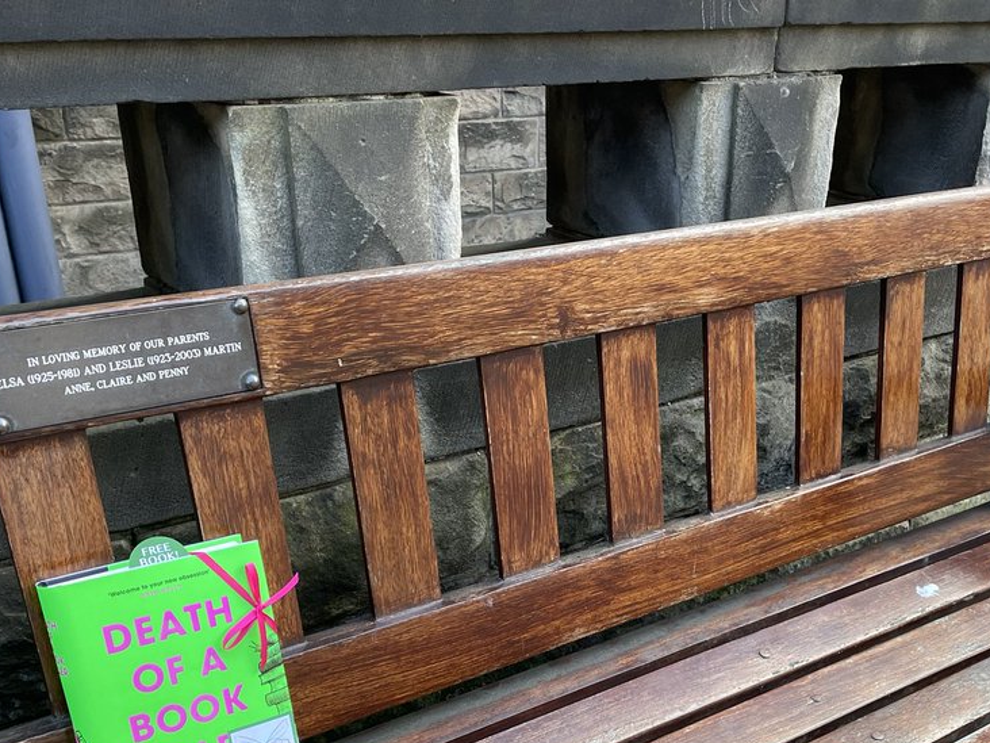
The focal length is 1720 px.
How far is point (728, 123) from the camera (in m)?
1.84
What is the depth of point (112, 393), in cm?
139.1
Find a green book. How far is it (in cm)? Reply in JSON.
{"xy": [175, 699], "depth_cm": 144.7}
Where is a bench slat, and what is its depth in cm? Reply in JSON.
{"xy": [613, 279], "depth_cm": 162.1}
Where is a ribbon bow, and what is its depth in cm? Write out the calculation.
Position in the image: (253, 602)
Edge pixels: (202, 551), (264, 669)
Apparent span = √((264 - 202)² + (669 - 551)²) = 133 px
Real span ≈ 11.5 cm
Depth = focal length · real span / apparent span = 1720 · 11.5 / 133 = 148.7 cm
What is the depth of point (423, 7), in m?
1.57
